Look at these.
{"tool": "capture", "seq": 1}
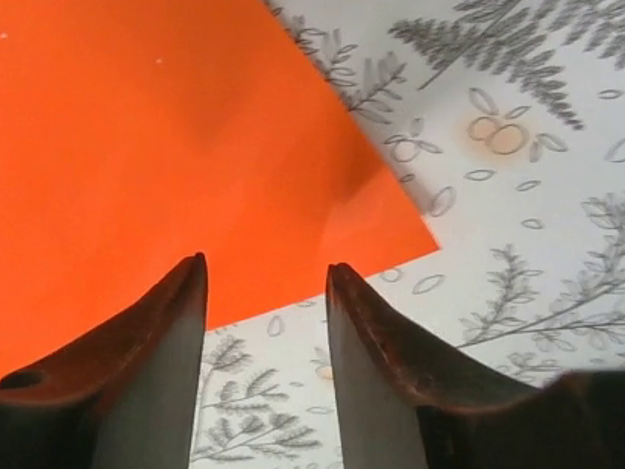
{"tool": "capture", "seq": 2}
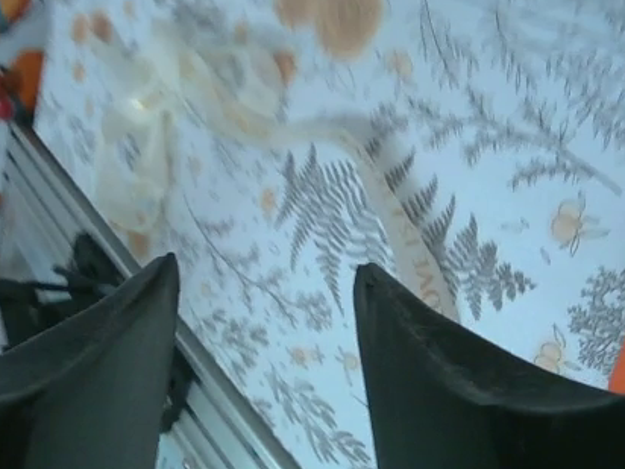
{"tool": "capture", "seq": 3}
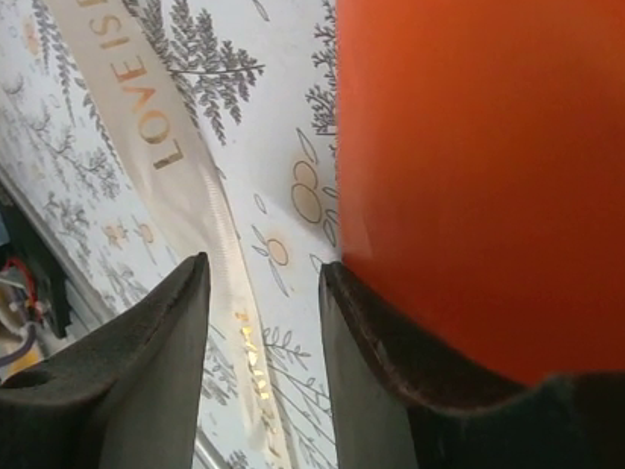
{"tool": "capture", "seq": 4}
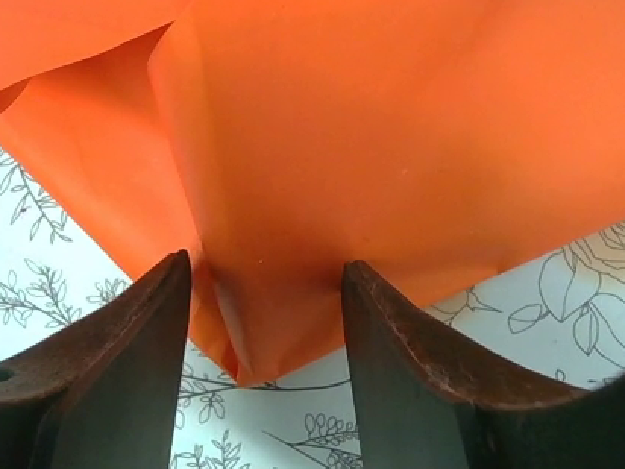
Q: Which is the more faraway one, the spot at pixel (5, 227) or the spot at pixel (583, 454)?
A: the spot at pixel (5, 227)
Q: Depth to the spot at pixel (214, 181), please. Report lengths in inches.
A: 6 inches
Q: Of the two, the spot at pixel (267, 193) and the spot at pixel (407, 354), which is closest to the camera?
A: the spot at pixel (407, 354)
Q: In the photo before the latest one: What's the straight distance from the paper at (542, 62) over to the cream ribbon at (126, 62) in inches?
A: 5 inches
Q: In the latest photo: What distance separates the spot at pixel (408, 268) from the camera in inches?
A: 6 inches
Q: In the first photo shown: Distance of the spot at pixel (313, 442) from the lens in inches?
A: 10 inches
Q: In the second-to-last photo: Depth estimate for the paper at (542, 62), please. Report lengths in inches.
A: 4 inches
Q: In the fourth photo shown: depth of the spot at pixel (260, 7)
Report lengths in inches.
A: 5 inches
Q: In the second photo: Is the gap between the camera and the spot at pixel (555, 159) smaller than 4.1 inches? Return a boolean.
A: false
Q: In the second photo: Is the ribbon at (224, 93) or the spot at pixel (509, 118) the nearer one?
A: the spot at pixel (509, 118)
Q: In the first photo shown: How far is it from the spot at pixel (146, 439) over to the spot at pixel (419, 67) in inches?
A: 4 inches
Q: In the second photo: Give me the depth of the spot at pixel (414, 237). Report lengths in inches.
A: 11 inches
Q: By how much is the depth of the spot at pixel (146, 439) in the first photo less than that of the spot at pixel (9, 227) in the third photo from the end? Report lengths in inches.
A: 25 inches
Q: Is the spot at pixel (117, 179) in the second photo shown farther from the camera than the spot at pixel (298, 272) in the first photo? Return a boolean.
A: true
